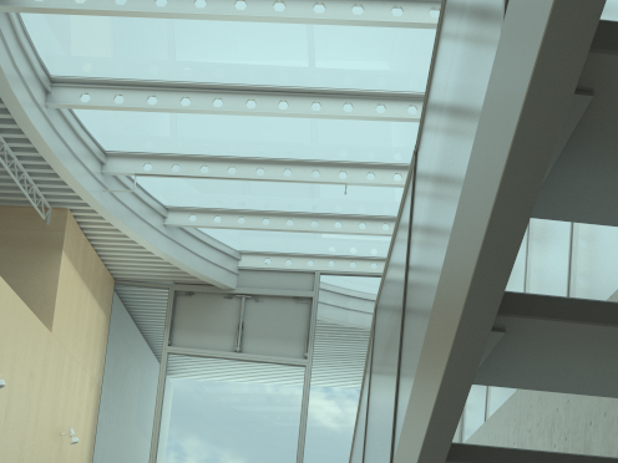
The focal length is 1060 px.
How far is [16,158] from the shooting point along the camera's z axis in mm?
10810

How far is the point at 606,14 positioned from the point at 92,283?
7780 millimetres

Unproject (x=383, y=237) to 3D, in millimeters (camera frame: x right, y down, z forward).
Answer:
(983, 96, 14239)

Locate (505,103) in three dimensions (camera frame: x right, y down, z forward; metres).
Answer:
(0.23, -0.15, 1.31)

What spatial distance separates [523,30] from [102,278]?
43.6ft

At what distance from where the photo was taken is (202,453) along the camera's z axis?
46.5 ft

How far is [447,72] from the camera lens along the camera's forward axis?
91.4 inches

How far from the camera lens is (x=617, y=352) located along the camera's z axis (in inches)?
67.9

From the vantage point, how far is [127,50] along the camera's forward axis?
9694 mm

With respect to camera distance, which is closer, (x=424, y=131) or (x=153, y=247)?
(x=424, y=131)

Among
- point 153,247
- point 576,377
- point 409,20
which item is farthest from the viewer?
point 153,247

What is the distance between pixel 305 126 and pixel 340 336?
4515mm

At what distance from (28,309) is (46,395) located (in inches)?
51.8

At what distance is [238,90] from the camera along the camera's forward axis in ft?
33.8

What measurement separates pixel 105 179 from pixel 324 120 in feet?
8.68

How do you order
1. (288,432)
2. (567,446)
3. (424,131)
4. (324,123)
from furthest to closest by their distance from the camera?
(288,432)
(324,123)
(567,446)
(424,131)

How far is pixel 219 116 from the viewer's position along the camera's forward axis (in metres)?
10.9

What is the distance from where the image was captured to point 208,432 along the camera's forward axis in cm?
1428

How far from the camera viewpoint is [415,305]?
98.2 inches

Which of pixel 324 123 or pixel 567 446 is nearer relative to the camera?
pixel 567 446

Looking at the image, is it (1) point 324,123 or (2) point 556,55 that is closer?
(2) point 556,55

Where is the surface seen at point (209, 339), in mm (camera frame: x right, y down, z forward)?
(-1376, 1501, 14782)

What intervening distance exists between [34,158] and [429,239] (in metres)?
9.06
